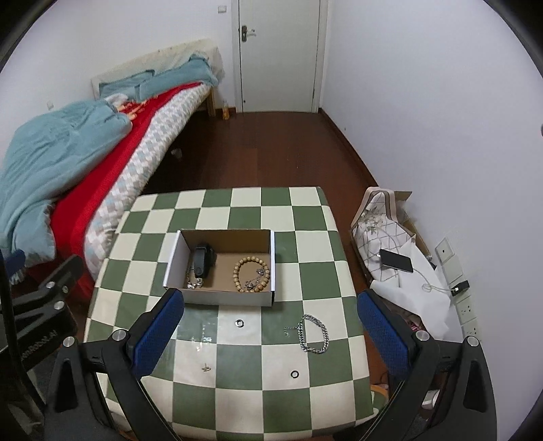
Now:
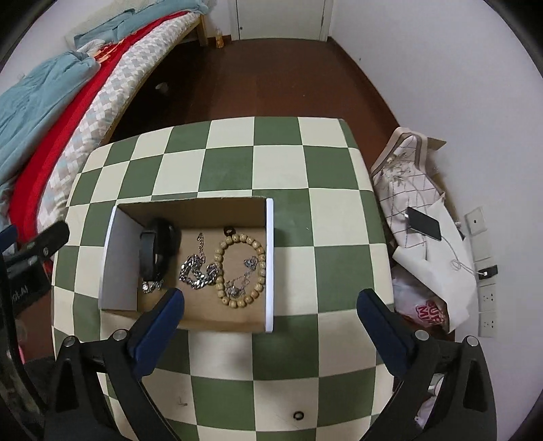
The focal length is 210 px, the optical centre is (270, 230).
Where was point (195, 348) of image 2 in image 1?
[222, 324]
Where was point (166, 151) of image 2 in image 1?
[203, 206]
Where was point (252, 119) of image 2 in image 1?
[258, 188]
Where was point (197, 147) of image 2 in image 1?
[224, 205]
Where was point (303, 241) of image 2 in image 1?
[292, 259]
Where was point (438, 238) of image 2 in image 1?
[410, 270]
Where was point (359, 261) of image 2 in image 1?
[328, 271]
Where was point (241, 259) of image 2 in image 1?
[254, 269]
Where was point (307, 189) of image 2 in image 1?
[294, 231]
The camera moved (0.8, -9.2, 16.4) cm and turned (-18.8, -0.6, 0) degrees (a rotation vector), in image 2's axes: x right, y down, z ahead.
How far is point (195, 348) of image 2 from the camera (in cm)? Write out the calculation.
Match in image 1: (222, 324)
Lens distortion: too large to triangulate
Depth by eye ≈ 20.9 cm
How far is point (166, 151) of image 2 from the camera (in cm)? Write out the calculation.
Match in image 1: (203, 206)
Lens distortion: too large to triangulate
Depth by eye ≈ 30.6 cm
